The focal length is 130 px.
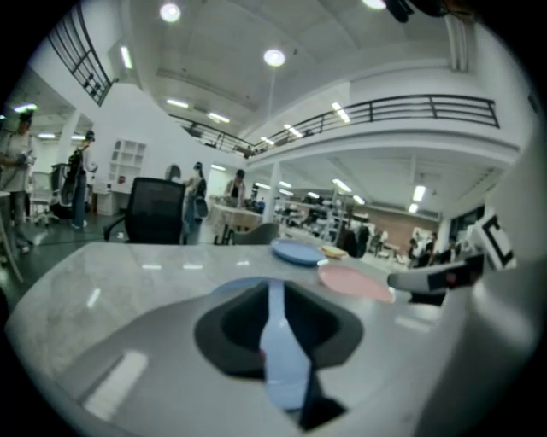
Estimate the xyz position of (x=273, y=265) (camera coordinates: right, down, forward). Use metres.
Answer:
(-0.006, 0.159, 0.424)

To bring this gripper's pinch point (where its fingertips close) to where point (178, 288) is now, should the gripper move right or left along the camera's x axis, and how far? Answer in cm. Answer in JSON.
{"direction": "left", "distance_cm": 20.5}

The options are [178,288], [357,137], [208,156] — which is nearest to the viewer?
[178,288]

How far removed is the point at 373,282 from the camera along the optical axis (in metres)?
0.355

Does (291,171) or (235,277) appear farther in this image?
(291,171)

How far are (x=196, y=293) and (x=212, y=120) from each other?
8776 millimetres

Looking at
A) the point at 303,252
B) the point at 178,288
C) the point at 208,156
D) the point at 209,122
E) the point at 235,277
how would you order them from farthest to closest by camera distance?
the point at 209,122 → the point at 208,156 → the point at 303,252 → the point at 235,277 → the point at 178,288

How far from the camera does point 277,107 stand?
434.0 cm

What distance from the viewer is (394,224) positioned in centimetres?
454.0

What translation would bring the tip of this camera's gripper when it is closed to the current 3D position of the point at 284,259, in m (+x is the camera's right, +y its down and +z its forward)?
(0.029, 0.106, 0.381)

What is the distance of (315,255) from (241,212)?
151.3cm

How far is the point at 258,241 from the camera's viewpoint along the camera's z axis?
1129mm

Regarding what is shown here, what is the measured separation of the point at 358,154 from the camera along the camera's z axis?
2.070 metres

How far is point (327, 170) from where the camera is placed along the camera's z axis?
153.30 inches

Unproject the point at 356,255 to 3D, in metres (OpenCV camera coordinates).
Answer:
(1.563, 0.694, 2.169)

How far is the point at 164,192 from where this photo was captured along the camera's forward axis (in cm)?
89.0

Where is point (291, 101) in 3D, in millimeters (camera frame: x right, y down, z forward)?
(602, -4419, 3772)

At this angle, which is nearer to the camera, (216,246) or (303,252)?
(216,246)

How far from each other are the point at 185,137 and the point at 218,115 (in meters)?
4.508

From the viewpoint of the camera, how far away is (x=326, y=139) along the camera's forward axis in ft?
7.798

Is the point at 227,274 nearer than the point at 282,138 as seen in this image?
Yes

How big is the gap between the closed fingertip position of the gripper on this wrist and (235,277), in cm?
24.7

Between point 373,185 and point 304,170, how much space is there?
2656 millimetres

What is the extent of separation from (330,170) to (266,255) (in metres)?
4.177

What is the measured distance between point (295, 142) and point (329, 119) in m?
1.149

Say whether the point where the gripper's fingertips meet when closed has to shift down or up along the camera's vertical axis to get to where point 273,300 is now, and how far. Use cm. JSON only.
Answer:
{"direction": "down", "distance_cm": 11.8}

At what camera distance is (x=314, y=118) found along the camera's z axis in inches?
115.33
